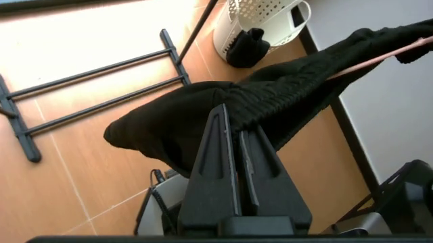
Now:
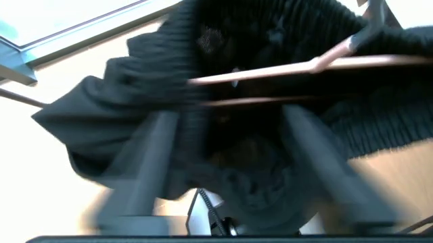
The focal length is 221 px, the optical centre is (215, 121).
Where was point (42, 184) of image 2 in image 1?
out of view
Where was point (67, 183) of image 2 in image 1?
out of view
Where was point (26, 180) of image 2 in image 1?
out of view
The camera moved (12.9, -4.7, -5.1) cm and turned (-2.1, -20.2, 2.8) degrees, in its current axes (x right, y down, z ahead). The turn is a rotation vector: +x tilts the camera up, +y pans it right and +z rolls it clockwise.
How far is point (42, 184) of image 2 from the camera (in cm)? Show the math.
In image 1: out of view, so can't triangulate
Depth by eye ≈ 119.4 cm
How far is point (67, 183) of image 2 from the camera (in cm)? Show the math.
In image 1: out of view, so can't triangulate
Depth by eye ≈ 119.9 cm
